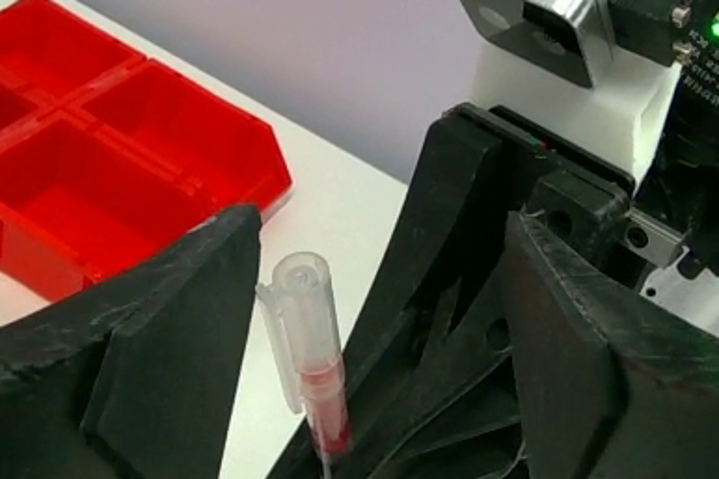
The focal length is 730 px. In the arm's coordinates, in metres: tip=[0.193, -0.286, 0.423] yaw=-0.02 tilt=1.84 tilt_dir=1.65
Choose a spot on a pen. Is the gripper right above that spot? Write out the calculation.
Pen: at (297, 299)
Going straight down, the gripper lands at: (274, 453)
Error right in the picture ≈ -0.012 m (as if seen from straight overhead; perspective puts the point's pixel right of the landing spot)
Error up in the picture ≈ -0.013 m (as if seen from straight overhead; perspective puts the point's pixel above the landing spot)
Picture right, in the arm's axes = (cos(yaw), sin(yaw)) = (cos(-0.02), sin(-0.02)) = (1.000, -0.020)
Picture up, in the arm's axes = (-sin(yaw), cos(yaw)) = (0.020, 1.000)
Move = error right × picture right + error up × picture up = -0.012 × (1.000, -0.020) + (-0.013) × (0.020, 1.000) = (-0.012, -0.013) m
Target = tip + move = (0.193, -0.286) + (-0.012, -0.013) = (0.181, -0.299) m
Length of the move = √((-0.012)² + (-0.013)²) = 0.018 m
Lined up (within 0.02 m)? 0.018 < 0.02, so yes
